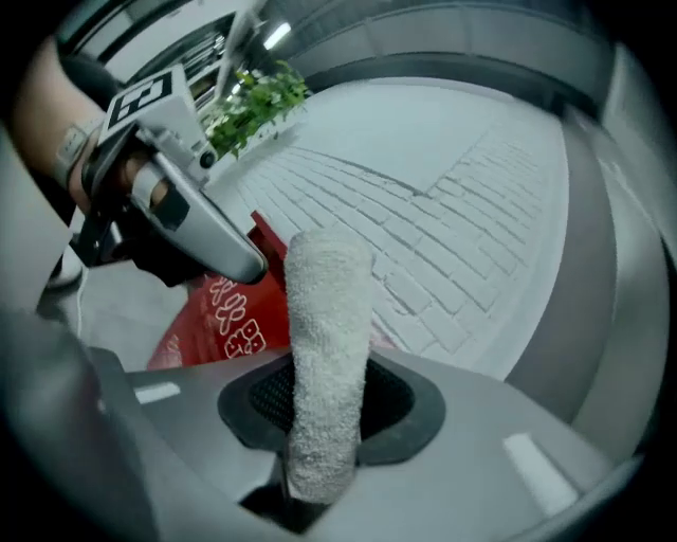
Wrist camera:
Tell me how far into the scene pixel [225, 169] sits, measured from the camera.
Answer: Approximately 1.427 meters.
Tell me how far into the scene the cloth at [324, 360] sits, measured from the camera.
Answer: Approximately 0.061 meters.
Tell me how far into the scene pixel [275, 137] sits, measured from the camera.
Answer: Approximately 1.168 meters.
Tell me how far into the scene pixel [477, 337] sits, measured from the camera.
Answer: Approximately 0.273 meters.
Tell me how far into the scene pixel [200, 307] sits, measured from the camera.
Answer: Approximately 0.235 meters.
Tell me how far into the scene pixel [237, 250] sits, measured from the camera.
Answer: Approximately 0.086 meters.
